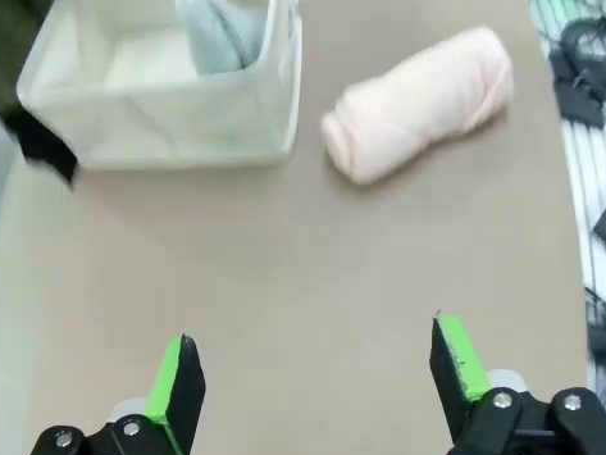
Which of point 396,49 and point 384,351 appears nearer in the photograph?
point 384,351

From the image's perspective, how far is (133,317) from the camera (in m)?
0.466

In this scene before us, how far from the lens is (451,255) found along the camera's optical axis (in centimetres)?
45.3

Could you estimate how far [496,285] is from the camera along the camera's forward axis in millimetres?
437

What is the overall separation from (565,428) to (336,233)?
39.1 cm

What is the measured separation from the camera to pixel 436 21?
0.553 m

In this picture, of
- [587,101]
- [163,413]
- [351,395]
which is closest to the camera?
[163,413]

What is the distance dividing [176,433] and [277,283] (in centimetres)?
35.5

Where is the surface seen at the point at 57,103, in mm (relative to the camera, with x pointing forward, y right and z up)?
(410, -247, 125)

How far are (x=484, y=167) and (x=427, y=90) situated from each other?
114 mm

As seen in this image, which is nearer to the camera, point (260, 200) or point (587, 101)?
point (260, 200)

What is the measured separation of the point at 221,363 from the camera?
0.441 metres

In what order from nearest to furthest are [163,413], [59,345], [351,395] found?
1. [163,413]
2. [351,395]
3. [59,345]

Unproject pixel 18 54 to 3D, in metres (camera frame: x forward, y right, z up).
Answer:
(0.543, -0.403, 0.247)

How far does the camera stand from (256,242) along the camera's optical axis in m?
0.481

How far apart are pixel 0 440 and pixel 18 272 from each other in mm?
635

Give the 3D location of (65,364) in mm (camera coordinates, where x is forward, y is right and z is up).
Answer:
(455, -260, -156)

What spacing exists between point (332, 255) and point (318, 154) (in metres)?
0.116

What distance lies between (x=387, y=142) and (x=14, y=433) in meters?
1.574

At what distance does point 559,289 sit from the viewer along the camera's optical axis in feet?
1.400

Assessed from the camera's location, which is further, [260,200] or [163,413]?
[260,200]

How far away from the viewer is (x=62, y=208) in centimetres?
156.7

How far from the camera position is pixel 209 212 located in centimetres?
49.9
